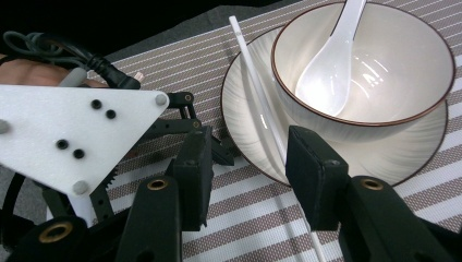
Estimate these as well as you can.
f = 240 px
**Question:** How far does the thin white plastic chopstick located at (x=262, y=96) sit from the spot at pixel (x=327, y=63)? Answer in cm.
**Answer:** 6.1 cm

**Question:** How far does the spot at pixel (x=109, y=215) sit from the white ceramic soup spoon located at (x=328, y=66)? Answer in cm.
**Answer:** 19.9 cm

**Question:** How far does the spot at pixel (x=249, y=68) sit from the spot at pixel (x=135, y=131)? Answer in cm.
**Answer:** 14.3 cm

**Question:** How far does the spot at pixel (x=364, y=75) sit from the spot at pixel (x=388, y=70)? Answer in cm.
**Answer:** 1.8 cm

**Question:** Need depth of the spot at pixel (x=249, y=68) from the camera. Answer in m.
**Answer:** 0.225 m

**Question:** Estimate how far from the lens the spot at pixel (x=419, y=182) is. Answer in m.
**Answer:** 0.186 m

